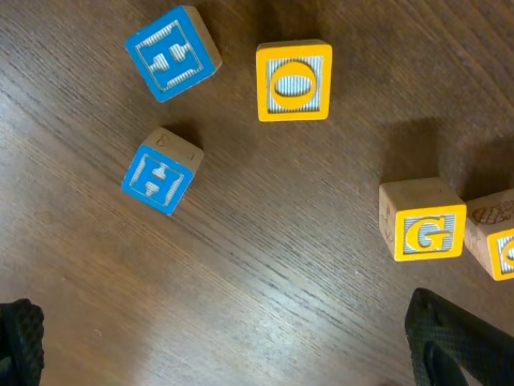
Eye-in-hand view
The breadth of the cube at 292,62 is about 2.9cm.
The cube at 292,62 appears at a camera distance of 14.0cm.
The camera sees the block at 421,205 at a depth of 16.4cm.
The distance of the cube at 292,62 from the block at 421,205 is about 9.2cm.
